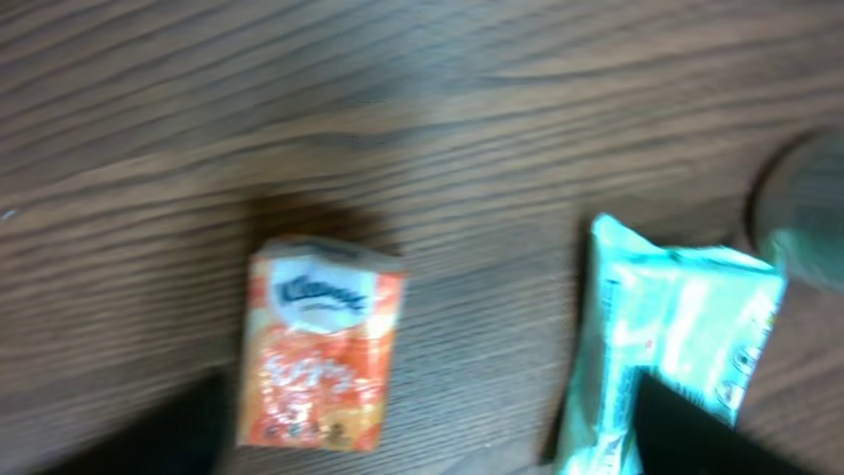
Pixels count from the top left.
- In the approach direction, what's the distance between the fingertips and the packet near [681, 302], in centimeters? Number only.
= 6.6
- Determine whether the packet near [681, 302] is positioned to the right of the gripper in the frame.
= yes
